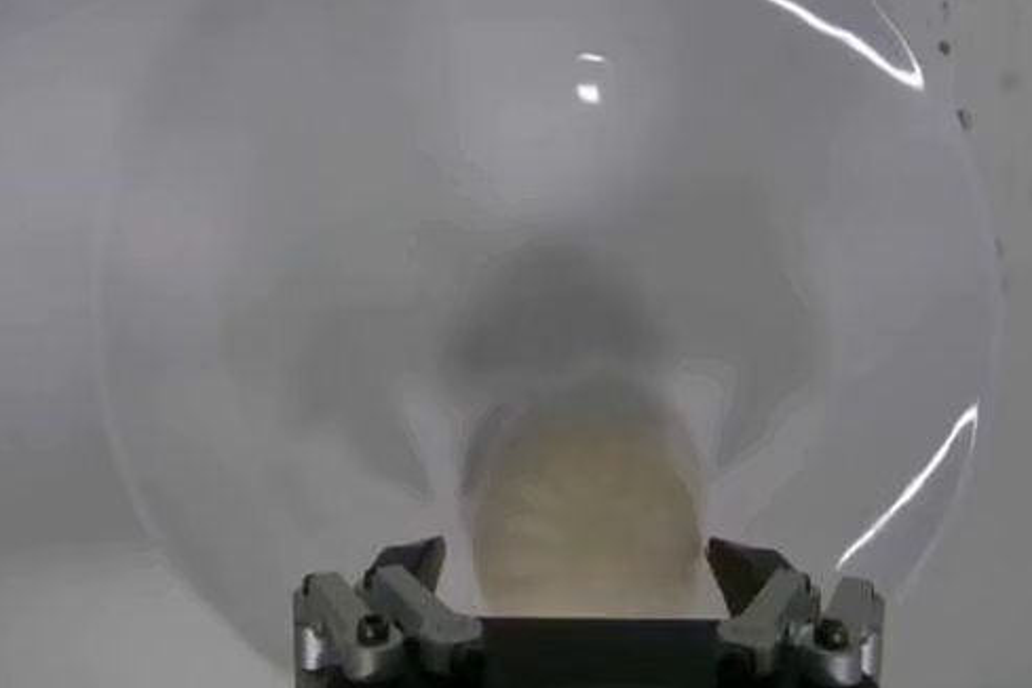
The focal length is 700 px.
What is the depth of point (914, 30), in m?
0.285
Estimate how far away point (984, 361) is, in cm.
28.3
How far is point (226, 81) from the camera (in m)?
0.239
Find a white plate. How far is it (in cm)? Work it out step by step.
Location: (661, 180)
Opposite edges: (102, 331), (995, 331)
Size in pixels = 995 - 102 = 893 px
Physical size ≈ 34.5 cm
Distance = focal length · physical size / size in pixels = 700 · 34.5 / 893 = 27.0 cm
